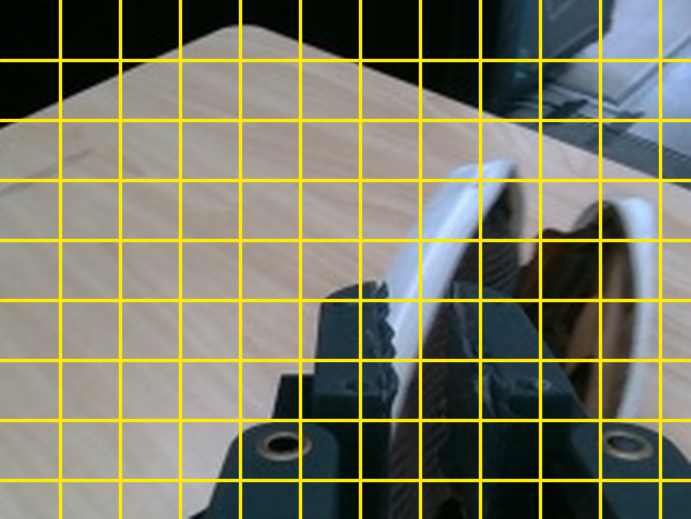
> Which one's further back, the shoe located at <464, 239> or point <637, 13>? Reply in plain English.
It's point <637, 13>.
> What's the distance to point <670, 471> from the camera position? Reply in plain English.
66mm from the camera.
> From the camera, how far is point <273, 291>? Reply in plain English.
344mm.
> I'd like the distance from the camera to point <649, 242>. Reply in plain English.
Somewhere near 206mm.
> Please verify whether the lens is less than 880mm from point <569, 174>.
yes
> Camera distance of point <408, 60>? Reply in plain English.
1405mm, roughly.
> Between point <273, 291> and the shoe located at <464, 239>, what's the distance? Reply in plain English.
Straight line: 167mm.
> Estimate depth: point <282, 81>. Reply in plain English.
Approximately 510mm.
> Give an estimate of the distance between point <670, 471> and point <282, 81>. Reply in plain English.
approx 476mm
